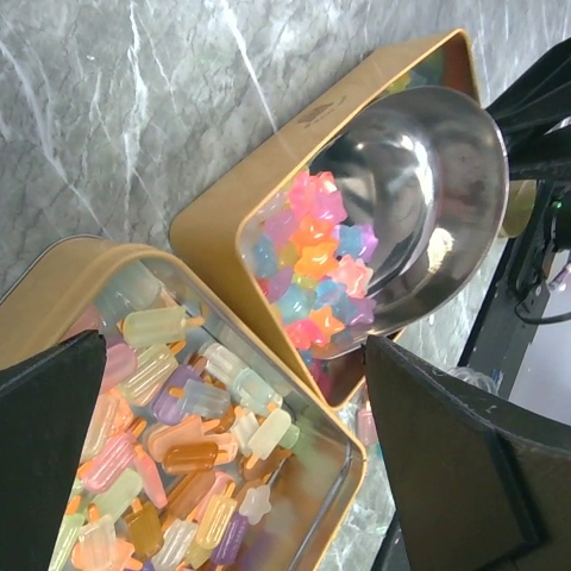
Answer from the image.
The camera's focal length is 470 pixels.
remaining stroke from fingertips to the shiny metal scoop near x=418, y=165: 13 cm.
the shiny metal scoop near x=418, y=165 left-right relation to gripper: Right.
